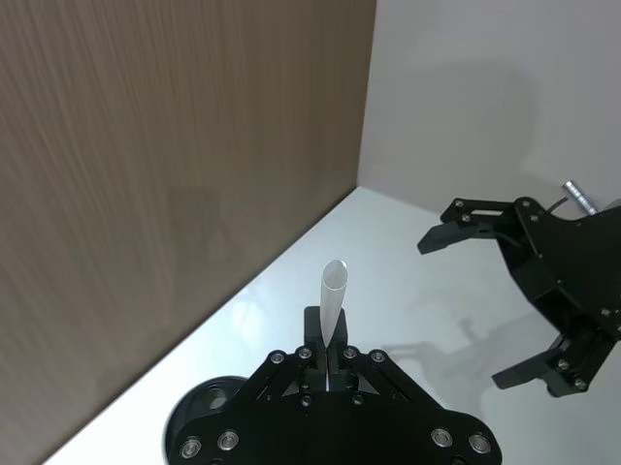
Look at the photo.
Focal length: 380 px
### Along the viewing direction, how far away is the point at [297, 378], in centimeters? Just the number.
14.5

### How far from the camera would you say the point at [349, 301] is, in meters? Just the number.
0.543

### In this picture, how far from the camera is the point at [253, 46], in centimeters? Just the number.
39.4

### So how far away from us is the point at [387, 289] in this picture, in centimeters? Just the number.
57.7

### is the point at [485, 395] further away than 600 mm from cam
No.

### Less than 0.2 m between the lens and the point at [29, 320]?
No.

